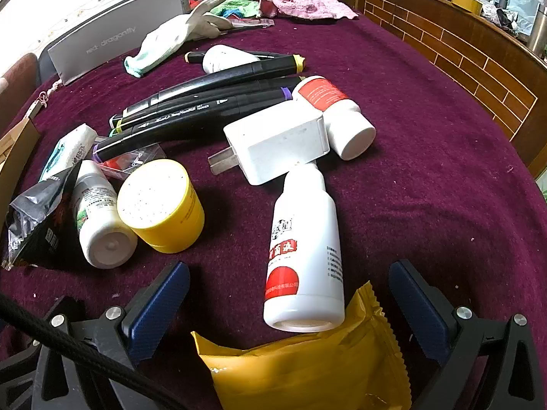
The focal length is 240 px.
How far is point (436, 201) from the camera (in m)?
0.130
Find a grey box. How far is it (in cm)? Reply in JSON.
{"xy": [119, 29], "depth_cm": 24.6}
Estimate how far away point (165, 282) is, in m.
0.084
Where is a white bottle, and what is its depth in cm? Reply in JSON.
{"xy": [304, 298], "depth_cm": 7.1}
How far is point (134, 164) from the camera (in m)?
0.132
